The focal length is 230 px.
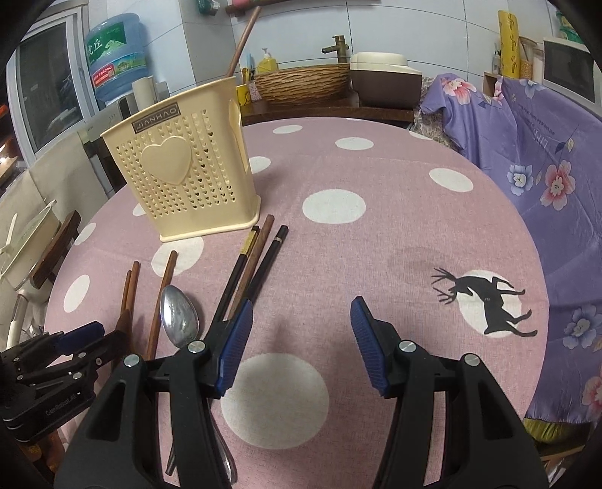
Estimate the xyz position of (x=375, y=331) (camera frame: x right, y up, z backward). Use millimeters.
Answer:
(30, -36, -87)

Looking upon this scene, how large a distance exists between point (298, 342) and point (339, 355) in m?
0.030

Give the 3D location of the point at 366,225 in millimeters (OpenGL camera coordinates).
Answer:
(65, 18, -226)

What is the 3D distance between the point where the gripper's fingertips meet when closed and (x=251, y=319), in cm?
3.1

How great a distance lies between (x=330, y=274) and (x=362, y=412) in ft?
0.369

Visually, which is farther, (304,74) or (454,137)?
(304,74)

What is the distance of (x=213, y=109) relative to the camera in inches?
6.10

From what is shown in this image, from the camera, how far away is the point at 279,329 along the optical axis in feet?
0.523

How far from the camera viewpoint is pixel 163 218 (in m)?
0.231

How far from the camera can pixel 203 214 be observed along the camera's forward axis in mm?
232

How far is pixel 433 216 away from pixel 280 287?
0.585ft

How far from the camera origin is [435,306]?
152 mm

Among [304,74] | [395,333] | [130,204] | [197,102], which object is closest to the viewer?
[395,333]

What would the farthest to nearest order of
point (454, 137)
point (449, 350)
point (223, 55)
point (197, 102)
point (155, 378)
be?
point (223, 55) → point (454, 137) → point (197, 102) → point (449, 350) → point (155, 378)

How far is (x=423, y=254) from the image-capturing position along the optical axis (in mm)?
190

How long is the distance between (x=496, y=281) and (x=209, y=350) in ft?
0.736

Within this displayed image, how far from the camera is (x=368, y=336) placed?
0.292ft

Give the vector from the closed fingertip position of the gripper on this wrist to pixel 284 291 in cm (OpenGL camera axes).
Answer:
(-1.5, -0.2, -5.4)

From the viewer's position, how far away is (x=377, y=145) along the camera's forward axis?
1.227 ft

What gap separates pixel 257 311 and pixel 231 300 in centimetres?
2.6

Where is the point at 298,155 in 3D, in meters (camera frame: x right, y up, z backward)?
(-0.005, 0.148, -0.372)

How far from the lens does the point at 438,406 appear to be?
0.325 ft

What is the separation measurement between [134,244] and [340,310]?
28.3 centimetres

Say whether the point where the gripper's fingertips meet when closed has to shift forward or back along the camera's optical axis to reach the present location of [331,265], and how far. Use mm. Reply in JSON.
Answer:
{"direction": "forward", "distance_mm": 67}

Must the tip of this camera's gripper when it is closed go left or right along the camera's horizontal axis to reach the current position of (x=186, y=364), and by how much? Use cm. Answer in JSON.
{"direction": "left", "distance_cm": 4.1}

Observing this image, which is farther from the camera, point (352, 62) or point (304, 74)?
point (304, 74)

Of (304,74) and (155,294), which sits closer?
(155,294)
